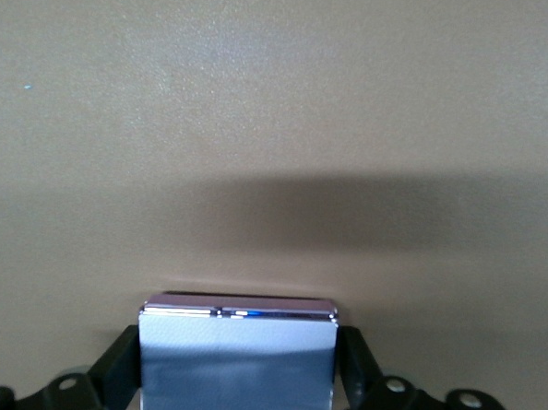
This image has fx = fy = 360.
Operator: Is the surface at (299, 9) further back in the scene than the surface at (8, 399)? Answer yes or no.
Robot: Yes.
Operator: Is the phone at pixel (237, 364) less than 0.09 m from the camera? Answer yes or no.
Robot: No.
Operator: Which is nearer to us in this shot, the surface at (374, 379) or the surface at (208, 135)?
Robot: The surface at (374, 379).
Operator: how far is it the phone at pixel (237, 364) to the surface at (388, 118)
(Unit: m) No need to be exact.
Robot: 0.11 m.
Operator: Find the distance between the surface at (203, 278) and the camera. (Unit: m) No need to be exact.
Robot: 0.14 m.
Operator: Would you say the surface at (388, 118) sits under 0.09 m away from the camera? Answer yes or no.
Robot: No.
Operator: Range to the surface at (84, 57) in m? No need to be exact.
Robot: 0.13 m.
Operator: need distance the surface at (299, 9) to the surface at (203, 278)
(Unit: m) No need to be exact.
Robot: 0.11 m.
